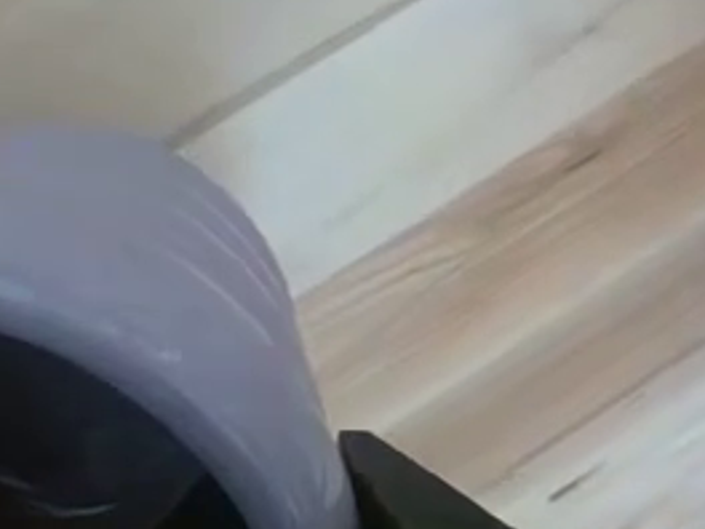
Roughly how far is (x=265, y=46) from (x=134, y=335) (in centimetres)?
11.9

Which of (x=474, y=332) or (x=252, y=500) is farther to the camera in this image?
(x=474, y=332)

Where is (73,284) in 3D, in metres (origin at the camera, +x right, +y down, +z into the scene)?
(-0.024, 0.002, 0.073)

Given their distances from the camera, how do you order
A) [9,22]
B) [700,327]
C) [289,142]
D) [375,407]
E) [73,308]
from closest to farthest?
[73,308]
[9,22]
[289,142]
[375,407]
[700,327]

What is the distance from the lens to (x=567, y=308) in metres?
0.230

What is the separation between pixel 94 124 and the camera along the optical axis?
0.169 meters

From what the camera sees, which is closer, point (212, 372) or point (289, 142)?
point (212, 372)

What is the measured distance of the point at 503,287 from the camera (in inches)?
8.68

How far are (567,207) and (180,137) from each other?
3.84 inches

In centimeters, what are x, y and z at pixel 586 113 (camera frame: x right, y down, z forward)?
(5.3, -3.5, 21.6)

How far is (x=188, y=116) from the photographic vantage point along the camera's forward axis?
17.7 cm

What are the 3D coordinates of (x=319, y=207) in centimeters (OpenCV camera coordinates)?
(-0.8, -1.3, 19.4)

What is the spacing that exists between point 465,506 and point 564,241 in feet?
0.484

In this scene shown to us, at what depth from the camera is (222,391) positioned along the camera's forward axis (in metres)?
0.076

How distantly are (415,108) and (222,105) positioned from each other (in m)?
0.044

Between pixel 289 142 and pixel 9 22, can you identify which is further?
pixel 289 142

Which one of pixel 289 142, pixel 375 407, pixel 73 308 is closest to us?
pixel 73 308

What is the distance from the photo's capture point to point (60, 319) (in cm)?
7.0

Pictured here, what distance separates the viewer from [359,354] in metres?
0.209

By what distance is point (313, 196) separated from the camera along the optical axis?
0.193 meters

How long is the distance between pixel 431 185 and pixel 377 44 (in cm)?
3.5

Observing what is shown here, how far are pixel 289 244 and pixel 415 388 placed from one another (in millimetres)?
52

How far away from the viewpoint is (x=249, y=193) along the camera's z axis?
0.613 feet
